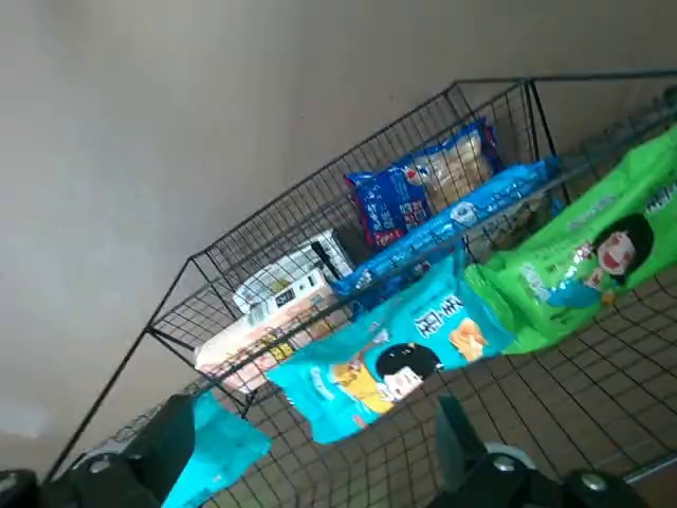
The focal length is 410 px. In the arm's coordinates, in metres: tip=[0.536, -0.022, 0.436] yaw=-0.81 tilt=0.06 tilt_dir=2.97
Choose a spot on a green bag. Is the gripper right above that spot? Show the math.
Green bag: pixel (609, 240)
Spot straight below the gripper: (330, 341)
Gap right in the image ≈ 0.127 m
Gap up in the image ≈ 0.055 m
Image right, in the arm's axes = (cos(yaw), sin(yaw)) = (cos(-0.81), sin(-0.81)) = (0.689, -0.724)
Image up, in the arm's axes = (-sin(yaw), cos(yaw)) = (0.724, 0.689)
Move = gap right · image right + gap up · image up = 0.127 · (0.689, -0.724) + 0.055 · (0.724, 0.689) = (0.127, -0.054) m
Target = tip + move = (0.536, -0.022) + (0.127, -0.054) = (0.663, -0.076) m
Distance to move = √(0.127² + (-0.054)²) = 0.138 m
Lined up (within 0.02 m)? 0.138 ≥ 0.02, so no
